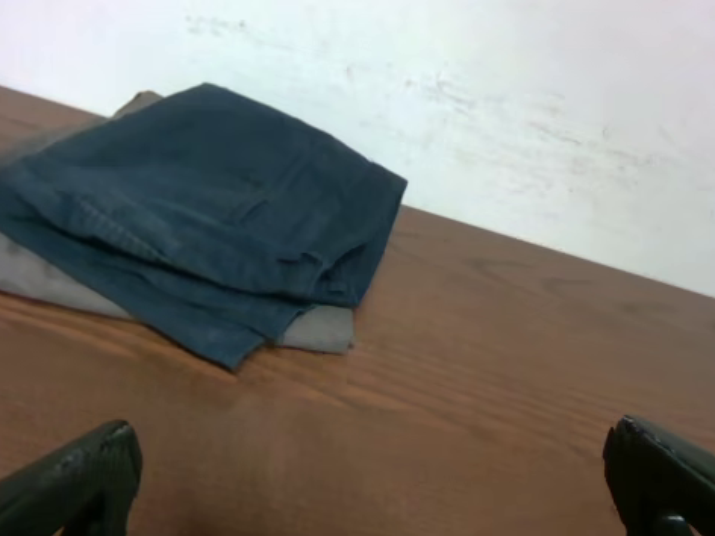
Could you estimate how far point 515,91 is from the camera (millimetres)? ~541 mm
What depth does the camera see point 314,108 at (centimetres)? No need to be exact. ~56 cm
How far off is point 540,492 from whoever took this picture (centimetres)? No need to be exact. ~31 cm
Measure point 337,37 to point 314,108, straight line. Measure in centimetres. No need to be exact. ~8 cm
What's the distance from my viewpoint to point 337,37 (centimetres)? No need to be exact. ~52 cm
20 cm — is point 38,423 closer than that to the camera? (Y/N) N
